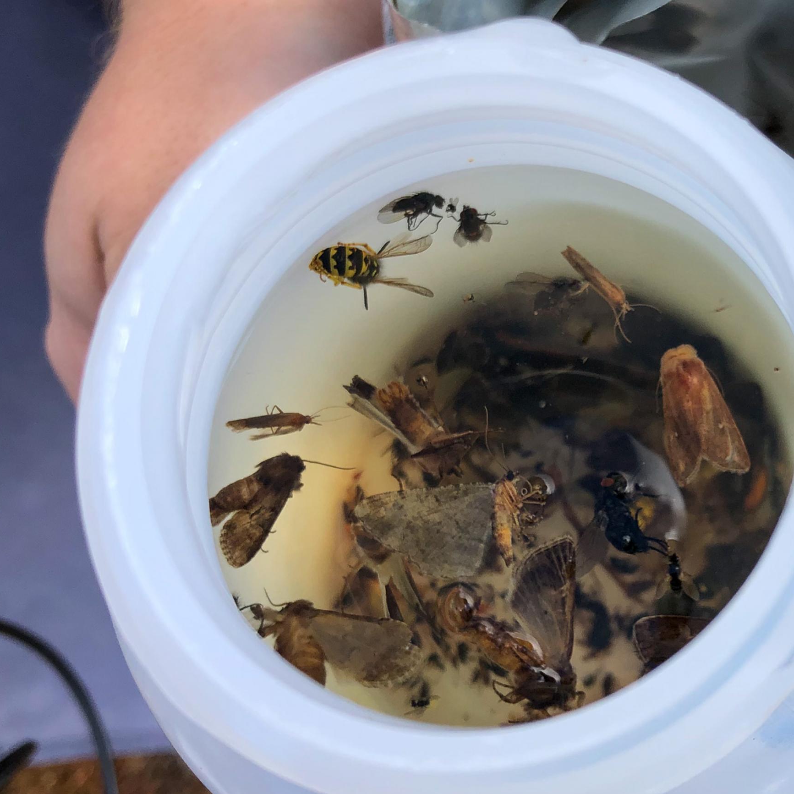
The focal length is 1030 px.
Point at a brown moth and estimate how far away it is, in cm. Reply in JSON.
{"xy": [535, 629], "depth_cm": 11.3}
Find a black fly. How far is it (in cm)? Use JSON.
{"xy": [622, 517], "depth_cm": 11.7}
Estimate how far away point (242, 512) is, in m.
0.109
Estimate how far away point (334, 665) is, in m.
0.106
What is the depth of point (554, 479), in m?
0.120
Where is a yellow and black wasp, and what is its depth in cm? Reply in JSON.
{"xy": [367, 264], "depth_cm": 11.4}
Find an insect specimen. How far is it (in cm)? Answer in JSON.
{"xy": [447, 523], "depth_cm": 11.3}
